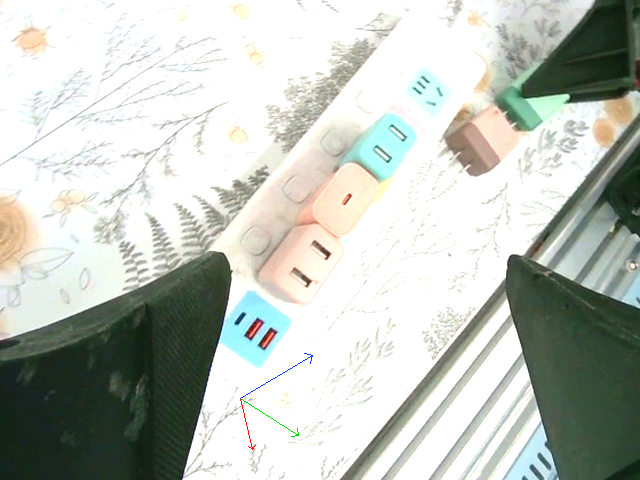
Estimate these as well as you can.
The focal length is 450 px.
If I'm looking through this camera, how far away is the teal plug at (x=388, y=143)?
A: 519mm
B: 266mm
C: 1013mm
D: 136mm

B: 266mm

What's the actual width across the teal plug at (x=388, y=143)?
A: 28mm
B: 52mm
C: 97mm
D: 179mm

A: 28mm

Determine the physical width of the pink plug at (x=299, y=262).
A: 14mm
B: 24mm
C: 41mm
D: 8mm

C: 41mm

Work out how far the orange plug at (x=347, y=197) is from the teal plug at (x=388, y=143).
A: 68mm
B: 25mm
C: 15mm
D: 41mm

D: 41mm

